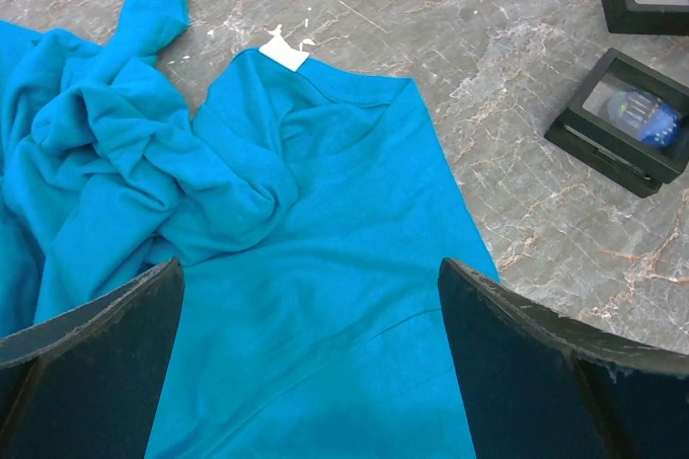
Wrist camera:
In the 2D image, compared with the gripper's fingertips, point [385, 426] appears lower.
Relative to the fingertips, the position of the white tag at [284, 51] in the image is higher.
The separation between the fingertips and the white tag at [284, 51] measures 175 millimetres.
